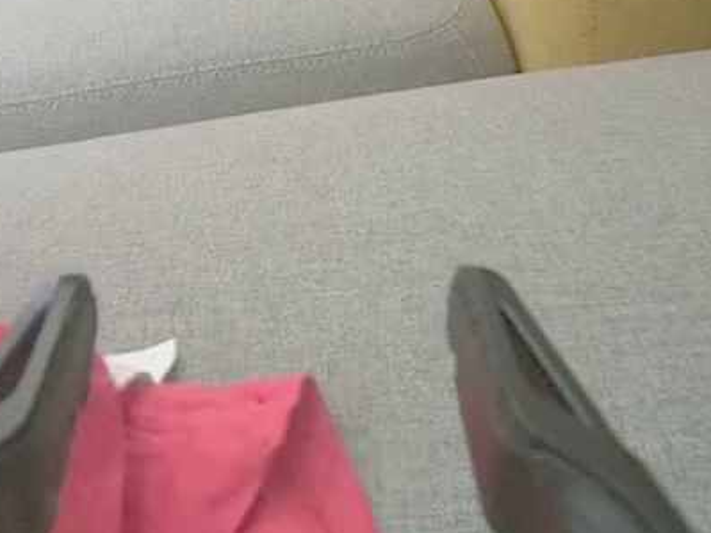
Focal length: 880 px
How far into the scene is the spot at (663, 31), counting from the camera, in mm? I'd say 559 millimeters.
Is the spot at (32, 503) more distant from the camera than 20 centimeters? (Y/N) N
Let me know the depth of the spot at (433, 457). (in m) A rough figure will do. The camera is 0.25 meters from the spot at (433, 457).
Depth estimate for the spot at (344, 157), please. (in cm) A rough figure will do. Approximately 39 centimeters.
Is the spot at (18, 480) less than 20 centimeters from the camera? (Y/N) Y
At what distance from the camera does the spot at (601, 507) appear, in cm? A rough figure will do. It's about 8 centimeters away.
